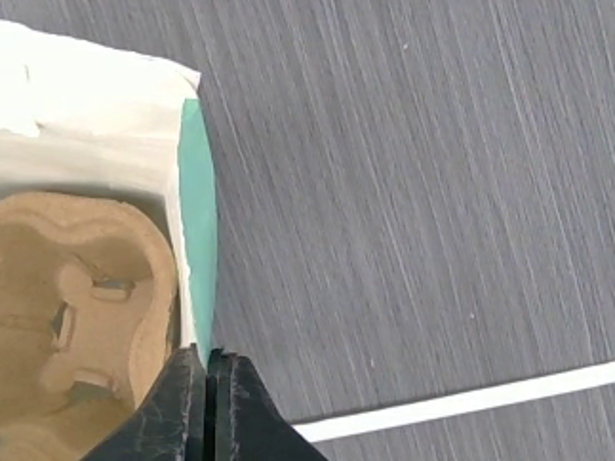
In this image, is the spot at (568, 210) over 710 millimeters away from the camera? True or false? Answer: False.
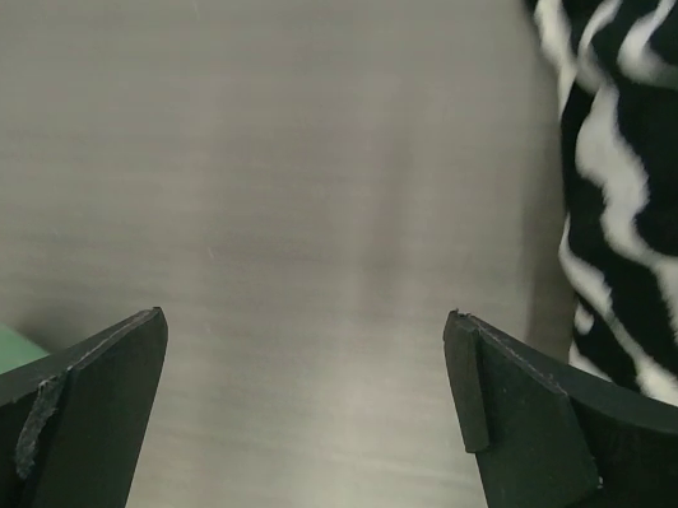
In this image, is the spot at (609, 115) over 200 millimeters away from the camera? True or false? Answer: True.
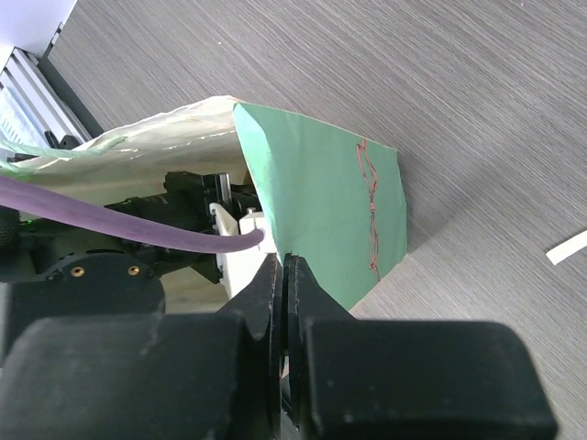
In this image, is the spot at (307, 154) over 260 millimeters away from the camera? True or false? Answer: False.
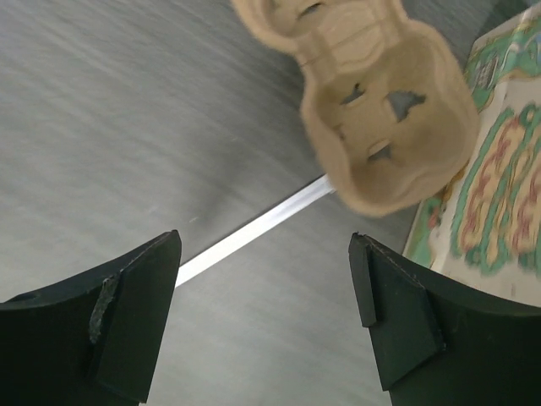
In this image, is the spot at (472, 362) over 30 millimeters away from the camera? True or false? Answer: True.
